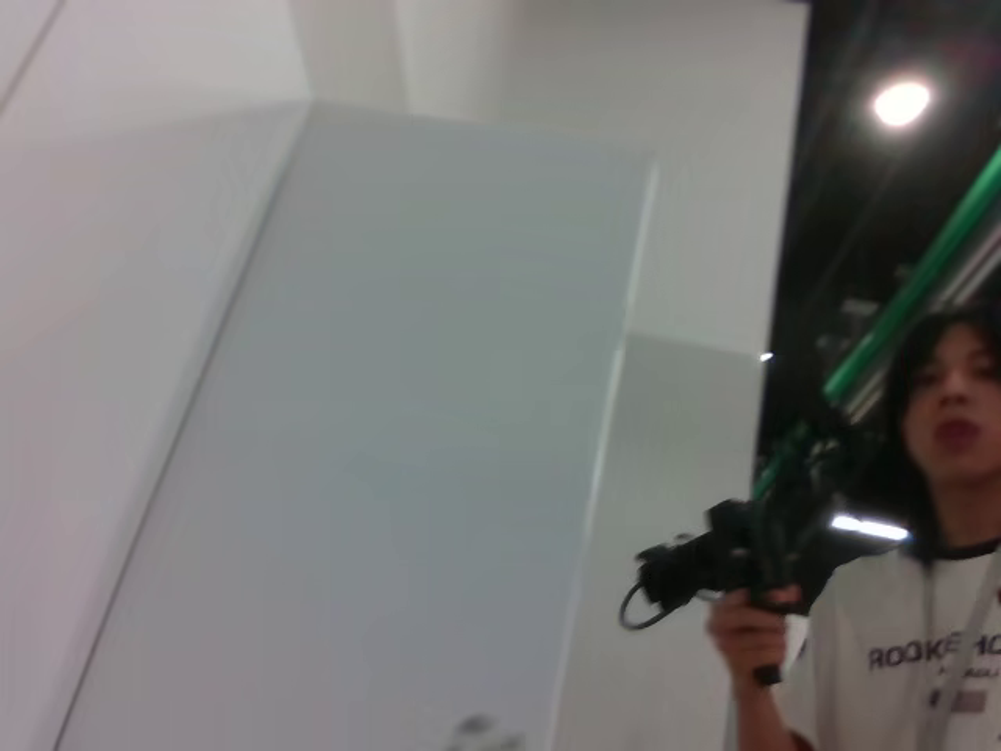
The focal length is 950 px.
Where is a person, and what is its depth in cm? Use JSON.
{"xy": [923, 518], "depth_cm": 117.3}
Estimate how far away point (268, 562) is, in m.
0.862
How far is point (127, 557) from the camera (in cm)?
86.3
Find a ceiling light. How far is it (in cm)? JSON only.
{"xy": [900, 102], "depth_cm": 336.2}
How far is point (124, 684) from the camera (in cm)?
81.9
